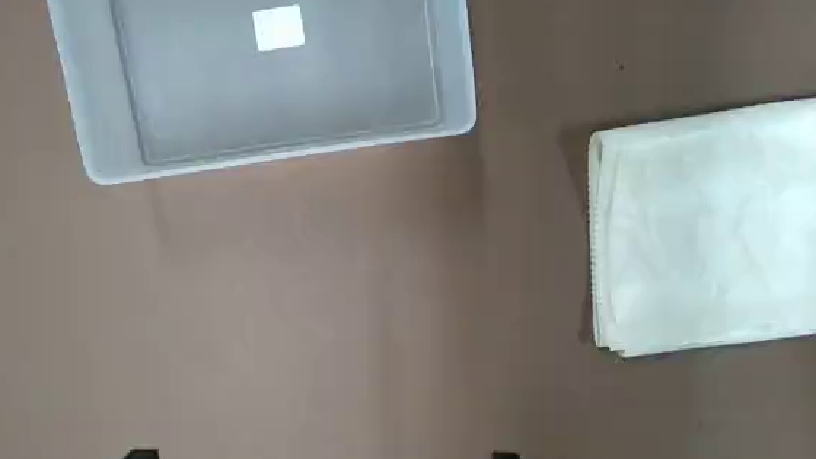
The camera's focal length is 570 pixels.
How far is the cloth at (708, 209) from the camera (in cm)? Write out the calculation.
True span ~ 23.6 cm
Edge pixels: (703, 117), (716, 344)
Span in the image = sqrt((716 - 703)**2 + (344 - 117)**2) = 227 px
Depth = focal length * true span / span in the image = 570 * 23.6 / 227 = 59.3 cm
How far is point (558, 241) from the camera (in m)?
0.579
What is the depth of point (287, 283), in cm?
58.4
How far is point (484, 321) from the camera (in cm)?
59.5
